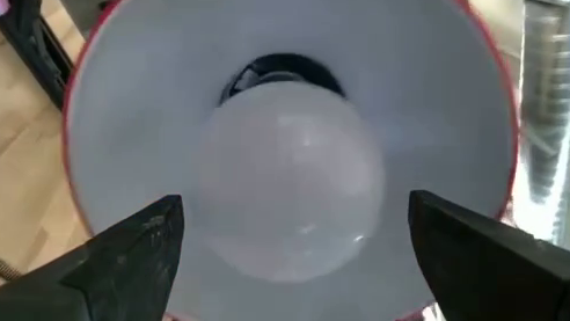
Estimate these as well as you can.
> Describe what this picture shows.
A smooth, rounded white object that looks like a lightbulb sits inside a pale round shade or dish with a red rim, with two black gripper fingers reaching in from the bottom corners.
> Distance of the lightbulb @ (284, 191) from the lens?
0.139 meters
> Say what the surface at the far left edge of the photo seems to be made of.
It seems to be made of light-coloured wood.
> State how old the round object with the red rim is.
Can't tell from the photo.
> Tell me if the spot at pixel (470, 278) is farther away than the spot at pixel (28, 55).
No
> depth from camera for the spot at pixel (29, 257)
0.398 meters
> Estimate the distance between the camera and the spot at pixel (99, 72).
0.106 meters
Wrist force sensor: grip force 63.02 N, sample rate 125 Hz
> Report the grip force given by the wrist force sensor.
The grip force is 63.02 N.
